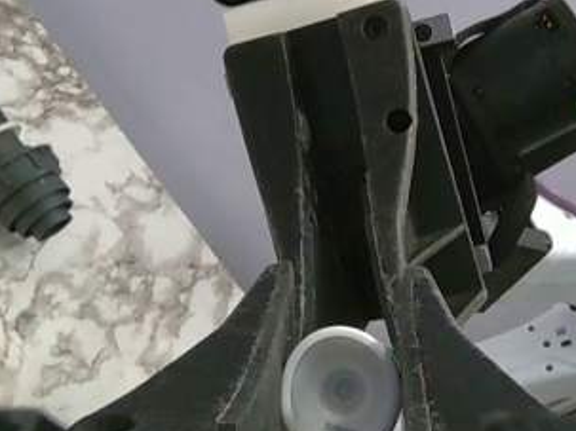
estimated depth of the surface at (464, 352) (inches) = 3.7
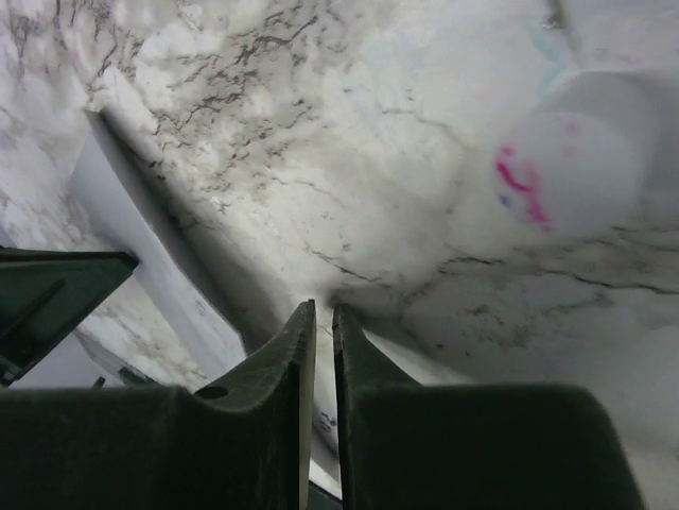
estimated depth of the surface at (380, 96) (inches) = 3.7
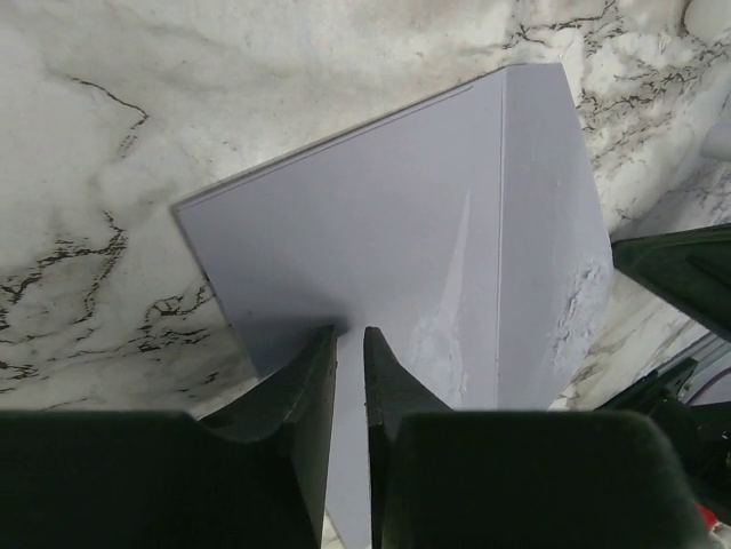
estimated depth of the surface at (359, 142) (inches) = 4.9
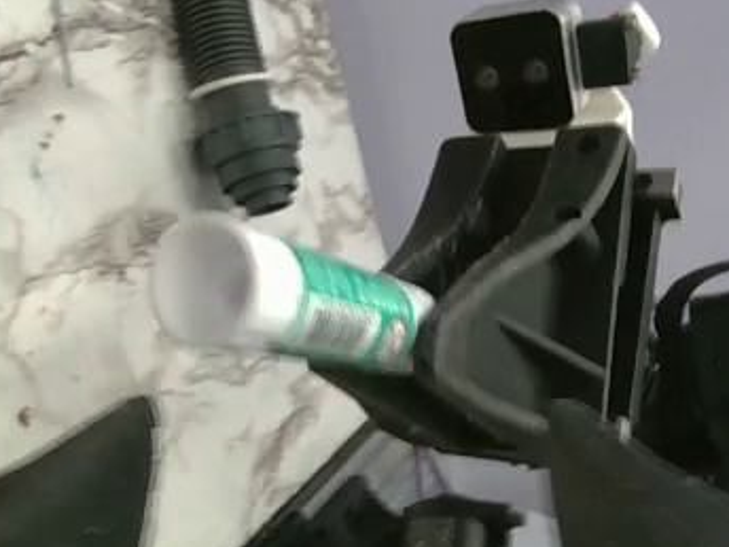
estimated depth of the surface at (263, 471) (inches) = 22.0
